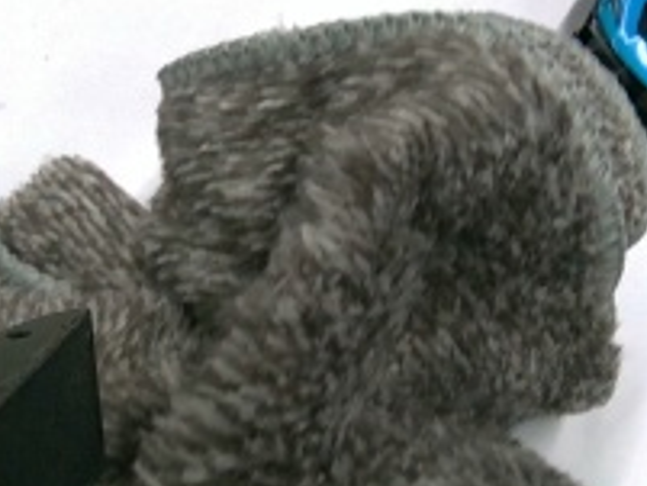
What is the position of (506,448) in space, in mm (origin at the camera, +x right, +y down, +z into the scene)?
(30, 34, 112)

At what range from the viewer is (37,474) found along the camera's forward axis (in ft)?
0.238

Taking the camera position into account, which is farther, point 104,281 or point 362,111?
point 104,281

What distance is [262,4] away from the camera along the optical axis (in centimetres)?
22.5

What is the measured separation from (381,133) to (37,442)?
5.5 centimetres

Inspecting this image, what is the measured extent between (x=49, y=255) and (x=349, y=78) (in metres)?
0.076

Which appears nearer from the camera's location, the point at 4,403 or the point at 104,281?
the point at 4,403

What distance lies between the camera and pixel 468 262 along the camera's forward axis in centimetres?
11.3

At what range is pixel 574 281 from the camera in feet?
0.399

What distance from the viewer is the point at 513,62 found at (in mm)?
100

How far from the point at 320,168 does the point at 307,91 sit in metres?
0.036

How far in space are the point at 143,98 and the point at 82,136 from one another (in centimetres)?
2.1

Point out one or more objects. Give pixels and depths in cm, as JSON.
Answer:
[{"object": "cloth", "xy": [371, 310], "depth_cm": 8.4}]

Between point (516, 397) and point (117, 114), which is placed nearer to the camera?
point (516, 397)

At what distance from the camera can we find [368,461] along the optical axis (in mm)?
88

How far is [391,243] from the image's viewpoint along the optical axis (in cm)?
8.7

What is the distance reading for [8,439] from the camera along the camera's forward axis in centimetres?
6.8

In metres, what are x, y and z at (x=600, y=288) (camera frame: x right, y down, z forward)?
(0.050, 0.008, 0.125)
